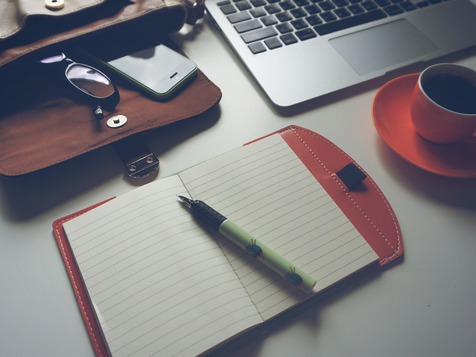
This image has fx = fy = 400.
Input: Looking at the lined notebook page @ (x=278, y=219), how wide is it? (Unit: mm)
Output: ~105 millimetres
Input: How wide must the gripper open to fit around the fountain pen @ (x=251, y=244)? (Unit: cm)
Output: ~1.3 centimetres
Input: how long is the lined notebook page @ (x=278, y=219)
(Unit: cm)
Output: ~15.2 centimetres
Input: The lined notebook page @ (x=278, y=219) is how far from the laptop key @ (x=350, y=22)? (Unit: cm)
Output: ~30.3 centimetres
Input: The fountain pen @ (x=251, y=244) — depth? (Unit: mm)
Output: ~332 millimetres
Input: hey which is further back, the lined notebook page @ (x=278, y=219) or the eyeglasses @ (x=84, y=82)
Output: the eyeglasses
